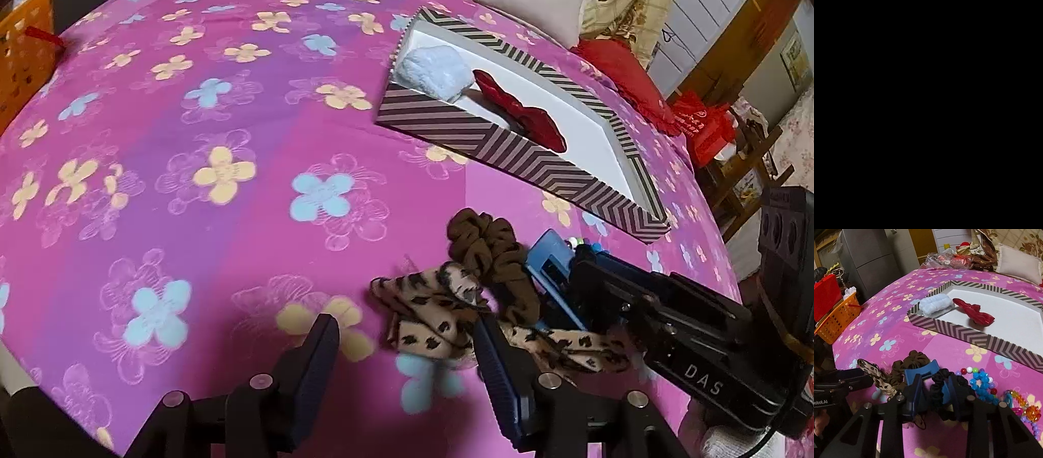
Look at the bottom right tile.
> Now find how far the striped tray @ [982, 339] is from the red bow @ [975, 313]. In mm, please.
56 mm or so.
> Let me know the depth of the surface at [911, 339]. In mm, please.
Depth: 232 mm.
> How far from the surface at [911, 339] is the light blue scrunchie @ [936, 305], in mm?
Approximately 94 mm.
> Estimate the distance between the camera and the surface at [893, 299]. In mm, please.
I'd estimate 425 mm.
